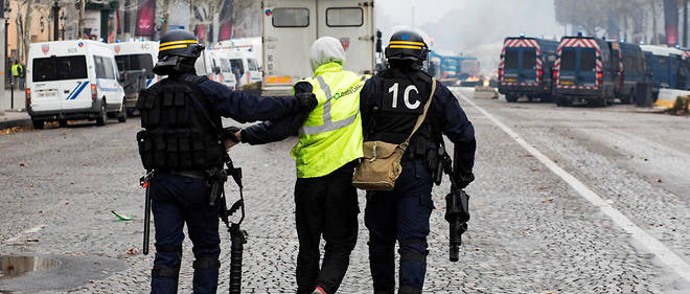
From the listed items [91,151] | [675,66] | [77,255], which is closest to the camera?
[77,255]

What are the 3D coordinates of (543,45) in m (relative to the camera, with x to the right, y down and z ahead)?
(9.01, -4.61, 48.56)

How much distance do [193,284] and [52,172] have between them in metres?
9.88

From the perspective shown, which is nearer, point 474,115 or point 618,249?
point 618,249

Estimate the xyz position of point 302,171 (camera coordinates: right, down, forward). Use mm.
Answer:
(-237, 134, 5965)

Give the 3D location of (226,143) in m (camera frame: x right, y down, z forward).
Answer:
(-0.64, -0.02, 5.72)

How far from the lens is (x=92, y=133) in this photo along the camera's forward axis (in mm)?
24578

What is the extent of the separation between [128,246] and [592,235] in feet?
12.7

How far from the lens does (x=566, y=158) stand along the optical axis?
17.2m

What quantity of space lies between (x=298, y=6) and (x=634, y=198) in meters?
11.4

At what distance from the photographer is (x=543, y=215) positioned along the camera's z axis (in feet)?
34.1

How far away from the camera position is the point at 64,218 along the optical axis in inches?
399

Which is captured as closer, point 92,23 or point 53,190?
point 53,190

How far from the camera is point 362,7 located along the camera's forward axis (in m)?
21.7

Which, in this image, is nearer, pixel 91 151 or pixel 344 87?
pixel 344 87

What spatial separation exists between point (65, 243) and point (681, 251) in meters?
4.89

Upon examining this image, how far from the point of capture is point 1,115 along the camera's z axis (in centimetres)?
2995

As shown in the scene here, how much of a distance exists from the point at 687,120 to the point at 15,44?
4597 cm

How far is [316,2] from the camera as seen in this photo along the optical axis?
2189 centimetres

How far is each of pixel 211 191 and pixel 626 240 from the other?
4.56 meters

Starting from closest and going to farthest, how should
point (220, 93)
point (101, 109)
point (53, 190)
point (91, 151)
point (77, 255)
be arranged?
point (220, 93)
point (77, 255)
point (53, 190)
point (91, 151)
point (101, 109)

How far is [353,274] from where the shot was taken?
7.29m

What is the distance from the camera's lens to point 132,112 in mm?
34219
